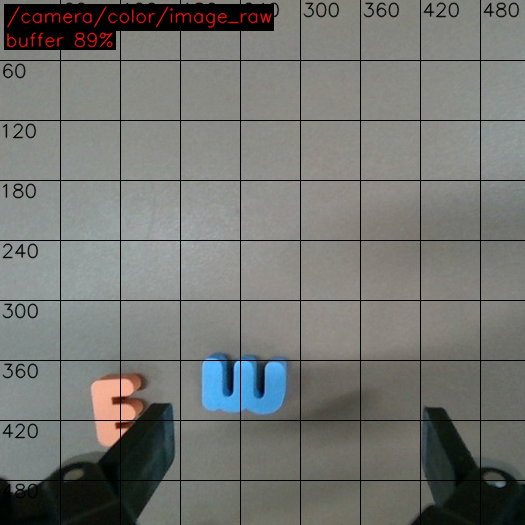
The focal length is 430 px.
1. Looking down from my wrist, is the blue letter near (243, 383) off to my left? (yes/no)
yes
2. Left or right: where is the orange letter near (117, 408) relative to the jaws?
left
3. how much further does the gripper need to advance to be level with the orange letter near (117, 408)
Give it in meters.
about 0.027 m
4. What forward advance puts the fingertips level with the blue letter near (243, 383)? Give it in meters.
about 0.022 m
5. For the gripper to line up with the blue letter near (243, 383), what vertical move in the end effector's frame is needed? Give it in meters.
up: 0.009 m
